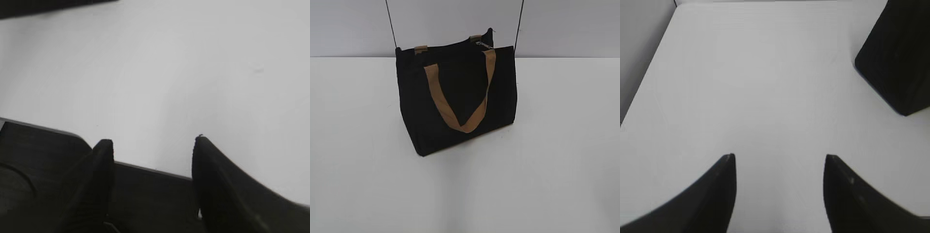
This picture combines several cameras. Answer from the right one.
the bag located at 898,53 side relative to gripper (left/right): Right
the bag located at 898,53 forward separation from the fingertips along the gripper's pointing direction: 0.308 m
